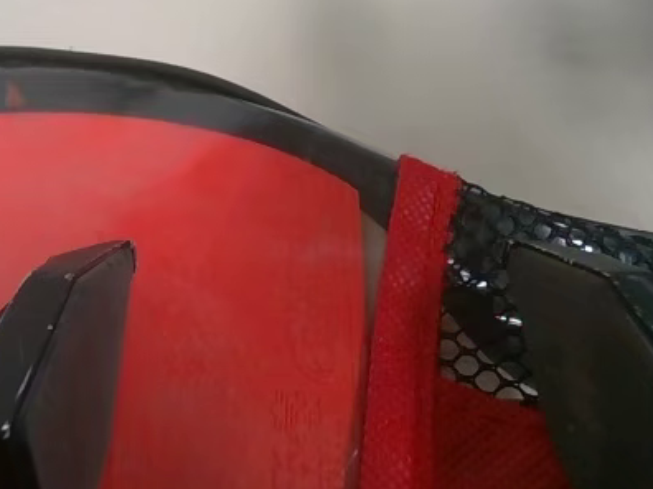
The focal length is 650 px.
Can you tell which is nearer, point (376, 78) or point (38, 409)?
point (38, 409)

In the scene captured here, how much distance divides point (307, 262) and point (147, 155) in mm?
42

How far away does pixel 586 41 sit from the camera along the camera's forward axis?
8.32 inches

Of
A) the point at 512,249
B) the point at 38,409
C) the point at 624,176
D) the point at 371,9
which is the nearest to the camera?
the point at 38,409

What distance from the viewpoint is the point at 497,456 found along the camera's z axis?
9.7 centimetres

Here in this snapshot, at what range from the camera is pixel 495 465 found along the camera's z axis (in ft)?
0.32

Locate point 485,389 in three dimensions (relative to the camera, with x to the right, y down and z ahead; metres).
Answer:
(0.024, 0.022, 0.103)

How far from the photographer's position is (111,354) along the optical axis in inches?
3.47

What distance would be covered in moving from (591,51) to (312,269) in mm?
141

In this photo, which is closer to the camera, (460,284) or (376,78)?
(460,284)

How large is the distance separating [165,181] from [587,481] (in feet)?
0.29

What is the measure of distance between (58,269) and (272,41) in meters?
0.14

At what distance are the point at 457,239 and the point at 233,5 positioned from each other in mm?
129

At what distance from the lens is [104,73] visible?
0.14 m

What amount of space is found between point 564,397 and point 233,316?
0.05 meters

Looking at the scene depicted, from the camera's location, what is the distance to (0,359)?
0.06 meters

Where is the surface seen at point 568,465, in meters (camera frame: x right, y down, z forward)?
(0.031, 0.028, 0.088)

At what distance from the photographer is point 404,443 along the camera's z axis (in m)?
0.10

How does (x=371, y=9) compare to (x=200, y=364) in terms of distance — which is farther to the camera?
(x=371, y=9)

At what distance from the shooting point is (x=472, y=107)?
185 mm

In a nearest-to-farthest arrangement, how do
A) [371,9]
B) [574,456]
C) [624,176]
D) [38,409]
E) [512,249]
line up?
[38,409] → [574,456] → [512,249] → [624,176] → [371,9]

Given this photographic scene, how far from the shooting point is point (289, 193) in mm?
127

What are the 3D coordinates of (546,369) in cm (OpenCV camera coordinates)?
(3.1, 1.7, 9.5)
